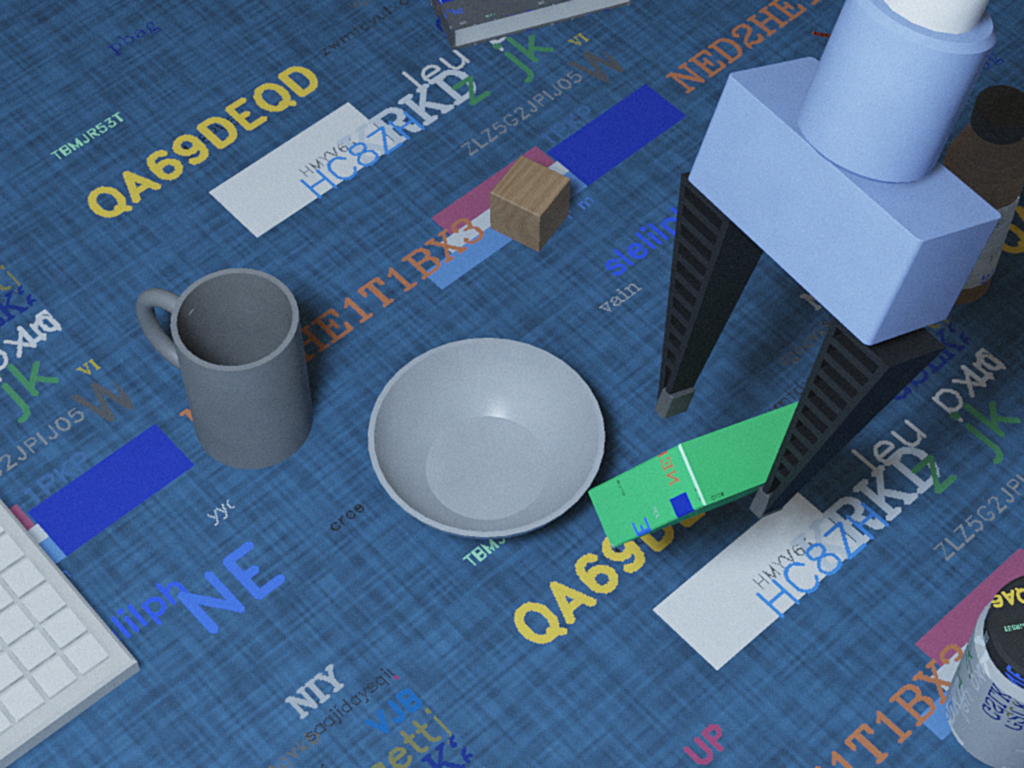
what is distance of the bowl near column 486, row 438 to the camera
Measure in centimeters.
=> 105.9 cm
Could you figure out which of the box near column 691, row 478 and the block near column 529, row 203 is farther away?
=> the block
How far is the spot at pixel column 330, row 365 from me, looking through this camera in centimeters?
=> 109.1 cm
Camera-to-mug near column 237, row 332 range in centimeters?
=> 105.2 cm
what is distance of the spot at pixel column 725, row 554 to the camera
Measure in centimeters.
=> 102.4 cm
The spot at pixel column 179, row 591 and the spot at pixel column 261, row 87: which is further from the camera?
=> the spot at pixel column 261, row 87
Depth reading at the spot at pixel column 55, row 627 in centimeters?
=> 97.9 cm
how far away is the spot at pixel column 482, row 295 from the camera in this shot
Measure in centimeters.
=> 111.9 cm
